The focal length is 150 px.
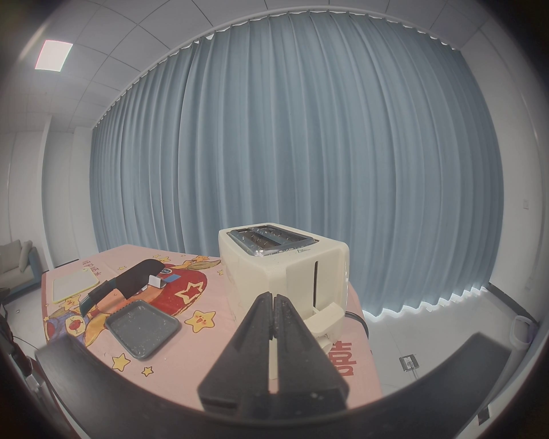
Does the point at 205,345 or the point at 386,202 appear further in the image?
the point at 386,202

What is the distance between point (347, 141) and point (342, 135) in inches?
1.94

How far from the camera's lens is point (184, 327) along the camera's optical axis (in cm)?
20.3

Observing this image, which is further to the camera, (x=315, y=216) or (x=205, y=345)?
(x=315, y=216)

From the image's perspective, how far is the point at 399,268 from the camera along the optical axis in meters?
0.86

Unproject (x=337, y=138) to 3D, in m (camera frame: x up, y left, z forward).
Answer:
(0.514, -0.403, 0.827)

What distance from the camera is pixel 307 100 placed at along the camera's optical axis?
809 mm

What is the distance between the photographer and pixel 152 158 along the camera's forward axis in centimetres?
114.2

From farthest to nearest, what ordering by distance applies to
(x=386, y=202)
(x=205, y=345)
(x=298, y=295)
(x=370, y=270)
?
1. (x=370, y=270)
2. (x=386, y=202)
3. (x=205, y=345)
4. (x=298, y=295)

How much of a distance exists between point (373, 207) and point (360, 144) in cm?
42.0

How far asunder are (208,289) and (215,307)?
0.08 metres

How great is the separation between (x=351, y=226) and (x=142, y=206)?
1.98 metres

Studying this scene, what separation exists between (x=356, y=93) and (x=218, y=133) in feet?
3.36

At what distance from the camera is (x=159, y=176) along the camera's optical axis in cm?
112.4

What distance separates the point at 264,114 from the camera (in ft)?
2.96

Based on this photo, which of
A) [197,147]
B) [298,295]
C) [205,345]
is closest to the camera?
[298,295]

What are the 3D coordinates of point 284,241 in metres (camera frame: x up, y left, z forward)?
(-0.029, -0.013, 0.190)

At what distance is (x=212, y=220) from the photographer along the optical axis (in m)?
1.12

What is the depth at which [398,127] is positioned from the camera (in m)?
0.72

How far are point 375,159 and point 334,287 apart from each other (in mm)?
998

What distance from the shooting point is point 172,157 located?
3.446 feet

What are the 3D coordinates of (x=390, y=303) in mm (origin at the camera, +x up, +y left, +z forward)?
(-683, -942, 907)
